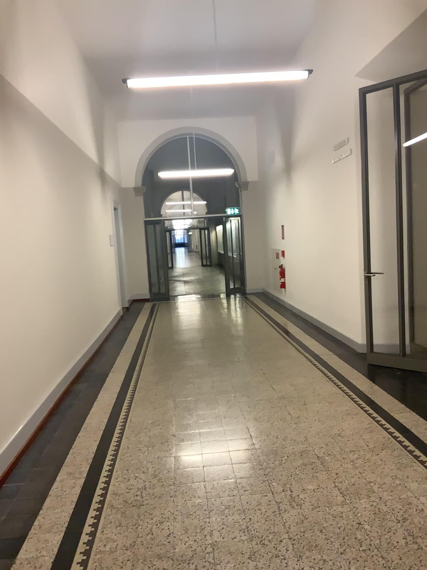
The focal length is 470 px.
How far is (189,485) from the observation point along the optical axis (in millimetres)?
3010

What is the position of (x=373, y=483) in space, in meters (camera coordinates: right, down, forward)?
(0.99, 1.25, 2.90)

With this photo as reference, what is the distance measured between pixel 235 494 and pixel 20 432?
1.63m

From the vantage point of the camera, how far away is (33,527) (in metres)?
2.65

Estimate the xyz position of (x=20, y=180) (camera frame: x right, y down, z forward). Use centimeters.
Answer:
(-165, -84, 407)

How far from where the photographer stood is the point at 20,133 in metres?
4.08

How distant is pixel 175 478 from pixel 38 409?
5.13 feet

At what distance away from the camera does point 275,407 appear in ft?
14.0

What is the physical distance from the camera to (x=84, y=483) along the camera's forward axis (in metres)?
3.11

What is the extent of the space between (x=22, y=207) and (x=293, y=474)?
120 inches

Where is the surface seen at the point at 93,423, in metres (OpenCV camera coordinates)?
(-1.04, 1.25, 4.12)

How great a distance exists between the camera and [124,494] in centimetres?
295

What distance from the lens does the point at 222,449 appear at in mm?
3484

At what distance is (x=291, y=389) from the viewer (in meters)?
4.71

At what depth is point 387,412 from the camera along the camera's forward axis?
13.1 ft

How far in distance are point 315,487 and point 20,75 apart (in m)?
4.26
